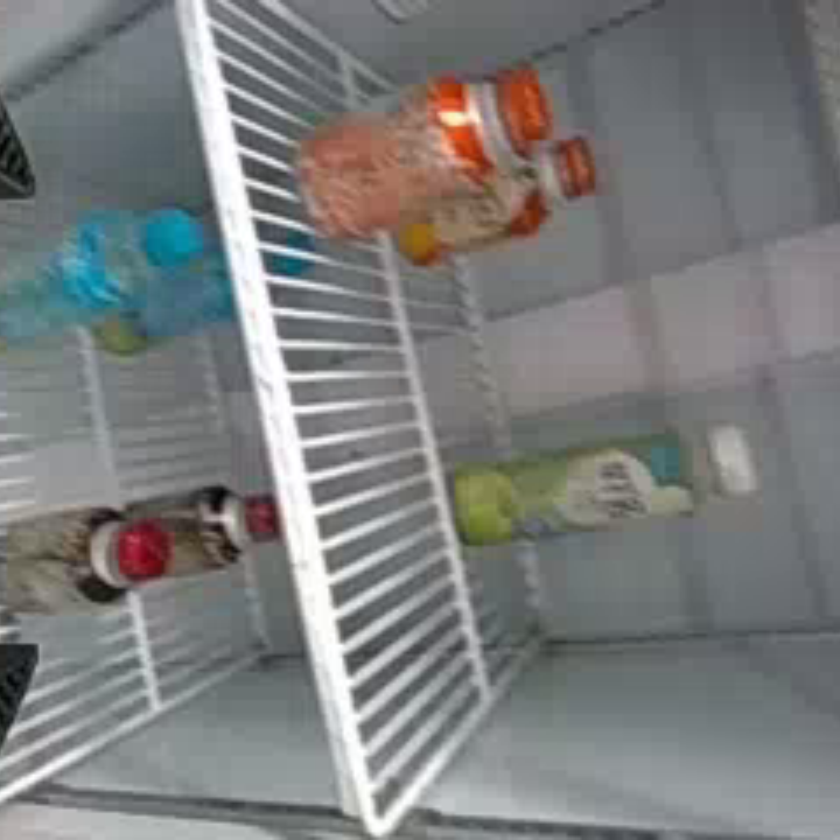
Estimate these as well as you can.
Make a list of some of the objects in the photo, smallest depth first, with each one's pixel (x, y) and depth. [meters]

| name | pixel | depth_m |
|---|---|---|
| orange juice bottle | [446, 138] | 0.375 |
| green bottle | [610, 484] | 0.449 |
| orange juice bottle | [516, 204] | 0.477 |
| blue bottle | [194, 295] | 0.572 |
| dark bottle with red cap | [211, 526] | 0.580 |

